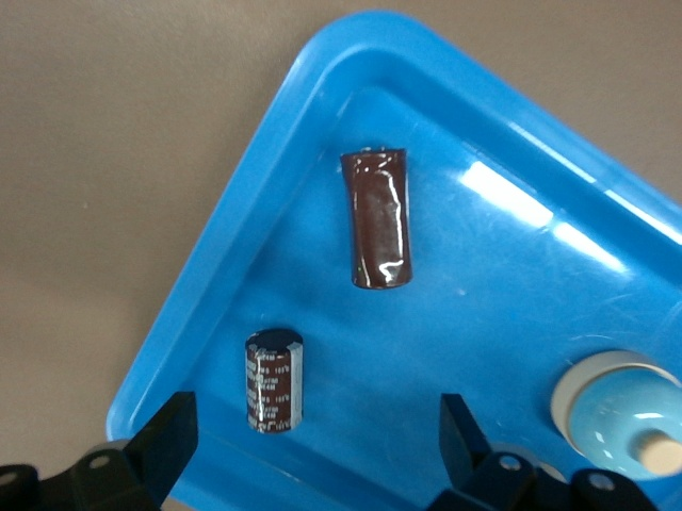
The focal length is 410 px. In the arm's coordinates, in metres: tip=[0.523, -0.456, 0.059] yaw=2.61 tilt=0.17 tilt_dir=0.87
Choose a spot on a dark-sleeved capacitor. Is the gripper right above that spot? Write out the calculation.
Dark-sleeved capacitor: at (274, 379)
Going straight down, the gripper lands at: (328, 343)
Offset right in the image ≈ -0.025 m
Offset up in the image ≈ -0.004 m
Image right, in the arm's axes = (cos(yaw), sin(yaw)) = (cos(2.61), sin(2.61)) = (-0.862, 0.507)
Image up, in the arm's axes = (-sin(yaw), cos(yaw)) = (-0.507, -0.862)
Move = offset right * image right + offset up * image up = -0.025 * (-0.862, 0.507) + (-0.004) * (-0.507, -0.862) = (0.024, -0.009) m
Goal = tip + move = (0.523, -0.456) + (0.024, -0.009) = (0.547, -0.465) m
Length of the move = sqrt(0.024^2 + (-0.009)^2) = 0.026 m
Lined up (within 0.02 m)? 0.026 >= 0.02, so no
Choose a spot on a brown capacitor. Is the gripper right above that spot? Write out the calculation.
Brown capacitor: at (378, 218)
Going straight down, the gripper lands at: (328, 343)
Offset right in the image ≈ 0.025 m
Offset up in the image ≈ 0.074 m
Image right, in the arm's axes = (cos(yaw), sin(yaw)) = (cos(2.61), sin(2.61)) = (-0.862, 0.507)
Image up, in the arm's axes = (-sin(yaw), cos(yaw)) = (-0.507, -0.862)
Move = offset right * image right + offset up * image up = 0.025 * (-0.862, 0.507) + 0.074 * (-0.507, -0.862) = (-0.059, -0.051) m
Goal = tip + move = (0.523, -0.456) + (-0.059, -0.051) = (0.464, -0.507) m
Length of the move = sqrt((-0.059)^2 + (-0.051)^2) = 0.078 m
Lined up (within 0.02 m)? 0.078 >= 0.02, so no
